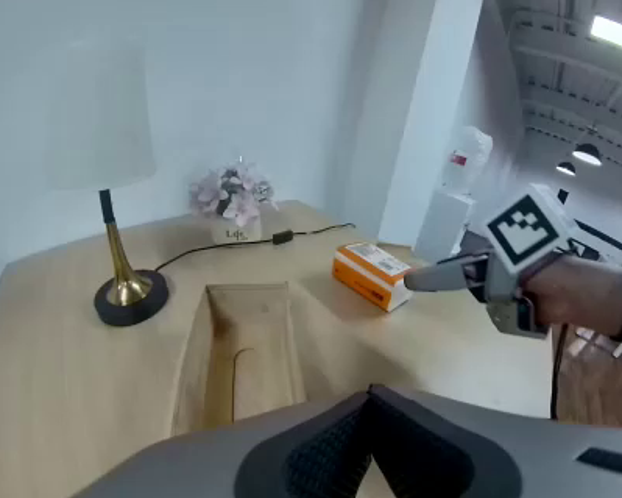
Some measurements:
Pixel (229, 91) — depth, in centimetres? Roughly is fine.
64 cm

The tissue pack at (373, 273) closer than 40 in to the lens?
yes

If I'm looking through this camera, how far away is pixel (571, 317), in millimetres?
135 mm

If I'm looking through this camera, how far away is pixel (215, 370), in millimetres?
278 mm

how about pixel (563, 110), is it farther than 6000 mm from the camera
no

